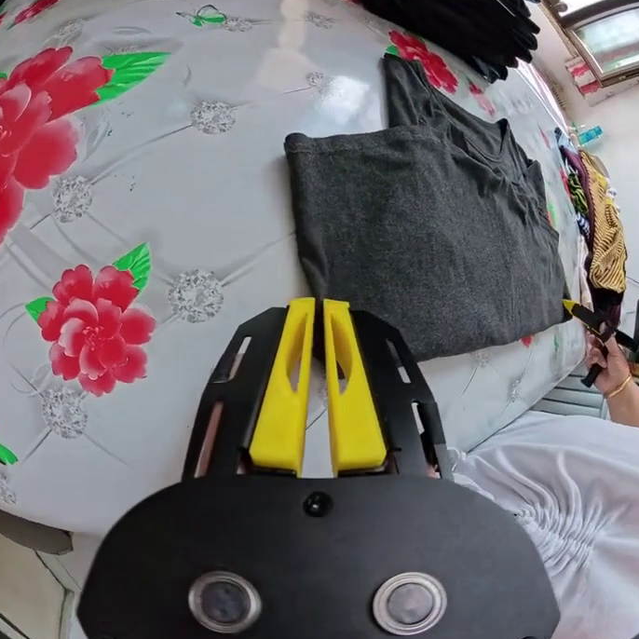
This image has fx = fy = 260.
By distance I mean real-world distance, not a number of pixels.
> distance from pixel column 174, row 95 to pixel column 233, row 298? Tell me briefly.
The distance is about 18.0cm.
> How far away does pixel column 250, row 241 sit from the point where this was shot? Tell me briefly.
Somewhere near 18.0cm.
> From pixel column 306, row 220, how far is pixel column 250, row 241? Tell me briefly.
Best guess: 4.6cm.
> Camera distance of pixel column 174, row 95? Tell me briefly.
It's roughly 14.6cm from the lens.
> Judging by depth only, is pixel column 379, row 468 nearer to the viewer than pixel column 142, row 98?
Yes.
